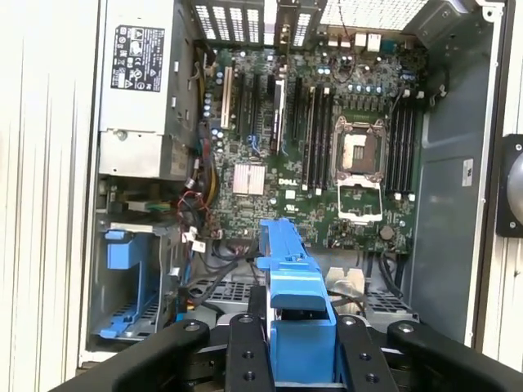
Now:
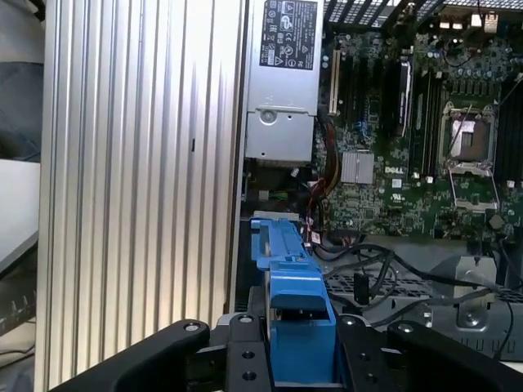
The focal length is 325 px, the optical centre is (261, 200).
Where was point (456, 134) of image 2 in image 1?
[348, 147]
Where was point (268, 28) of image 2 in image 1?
[118, 53]
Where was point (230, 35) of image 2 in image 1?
hidden
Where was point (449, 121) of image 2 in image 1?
[341, 135]
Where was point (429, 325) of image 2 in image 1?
hidden
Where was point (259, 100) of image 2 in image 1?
[110, 120]
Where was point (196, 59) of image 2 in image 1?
hidden
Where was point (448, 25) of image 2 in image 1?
[336, 43]
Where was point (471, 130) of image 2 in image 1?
[363, 143]
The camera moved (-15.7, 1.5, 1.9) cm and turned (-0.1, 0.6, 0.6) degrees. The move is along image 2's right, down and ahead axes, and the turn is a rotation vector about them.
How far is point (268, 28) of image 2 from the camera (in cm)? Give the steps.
In image 1: (118, 53)
Lens distortion: small
Without the rotation = (118, 53) rotated by (0.1, -0.6, -0.6) degrees = (112, 53)
Shift in x = 112 - 268 = -156 px
Pixels from centre = 112 - 261 = -149 px
Depth = (focal length * move right - pixels from centre * move ahead) / shift = (325 * (-15.7) - (-149) * 1.9) / (-156) = (-5102.5 - (-283.1)) / (-156) = -4819.4 / (-156) = 30.9 cm
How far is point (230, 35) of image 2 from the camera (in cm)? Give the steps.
In image 1: hidden, so can't triangulate
Depth ≈ 48.5 cm
